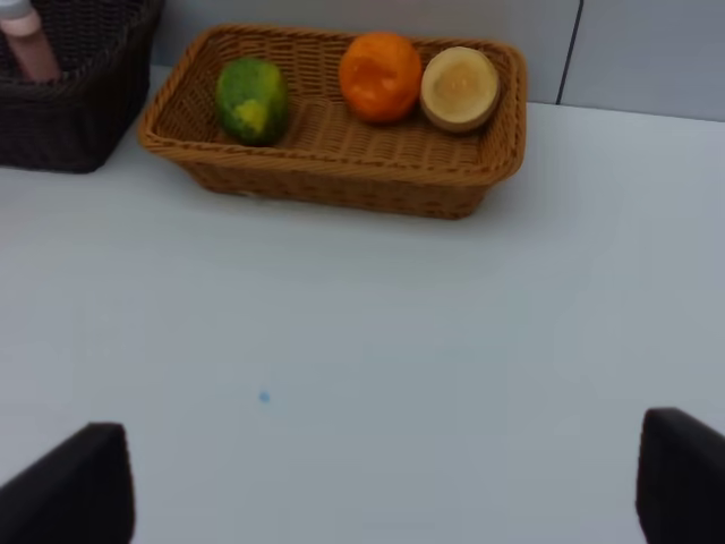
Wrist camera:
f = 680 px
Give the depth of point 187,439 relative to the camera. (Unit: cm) 41.4 cm
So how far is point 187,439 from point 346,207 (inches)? 8.9 in
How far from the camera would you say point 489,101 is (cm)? 56.3 cm
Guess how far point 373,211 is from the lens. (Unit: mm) 547 mm
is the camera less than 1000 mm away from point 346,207 Yep
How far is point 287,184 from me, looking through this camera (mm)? 536 mm
